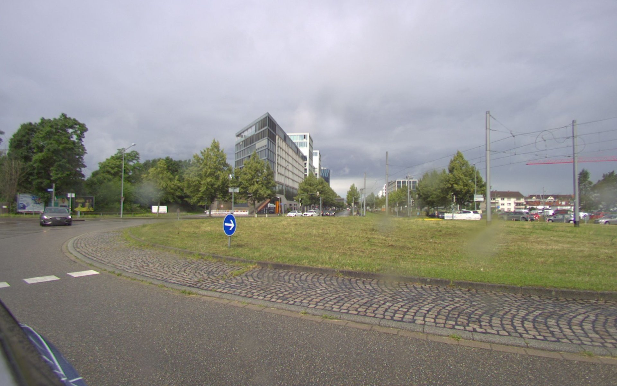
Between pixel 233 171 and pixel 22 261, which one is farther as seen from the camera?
pixel 233 171

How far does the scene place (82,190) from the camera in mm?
54880

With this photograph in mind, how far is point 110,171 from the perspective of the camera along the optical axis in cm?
6974

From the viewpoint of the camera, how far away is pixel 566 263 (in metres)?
7.16

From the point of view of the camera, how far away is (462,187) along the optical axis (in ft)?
222

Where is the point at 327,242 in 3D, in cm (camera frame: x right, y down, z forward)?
(78, 159, 1035)

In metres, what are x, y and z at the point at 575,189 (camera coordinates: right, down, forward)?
(22.46, -0.15, 26.47)

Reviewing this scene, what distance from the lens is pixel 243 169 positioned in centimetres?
6171

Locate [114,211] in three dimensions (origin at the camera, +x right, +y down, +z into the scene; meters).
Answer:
(-34.02, 3.42, 57.62)

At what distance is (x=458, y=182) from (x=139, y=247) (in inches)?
2768

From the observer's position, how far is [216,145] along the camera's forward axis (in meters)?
57.4

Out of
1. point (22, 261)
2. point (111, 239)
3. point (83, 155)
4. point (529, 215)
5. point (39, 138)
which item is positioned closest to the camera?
point (22, 261)

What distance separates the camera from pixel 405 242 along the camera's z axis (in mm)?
10425

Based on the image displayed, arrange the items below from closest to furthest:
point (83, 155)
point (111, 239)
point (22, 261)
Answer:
point (22, 261) < point (111, 239) < point (83, 155)

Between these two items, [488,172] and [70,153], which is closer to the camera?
[488,172]

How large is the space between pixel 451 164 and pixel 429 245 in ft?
232

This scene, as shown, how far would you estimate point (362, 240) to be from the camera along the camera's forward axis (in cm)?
1020

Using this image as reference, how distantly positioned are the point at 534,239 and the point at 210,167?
50.5m

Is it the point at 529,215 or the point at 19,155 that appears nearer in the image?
the point at 529,215

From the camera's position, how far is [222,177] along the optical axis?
53376 mm

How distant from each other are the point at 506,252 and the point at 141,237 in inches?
478

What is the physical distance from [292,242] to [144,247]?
4.64 metres

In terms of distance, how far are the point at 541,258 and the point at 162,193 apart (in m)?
50.0
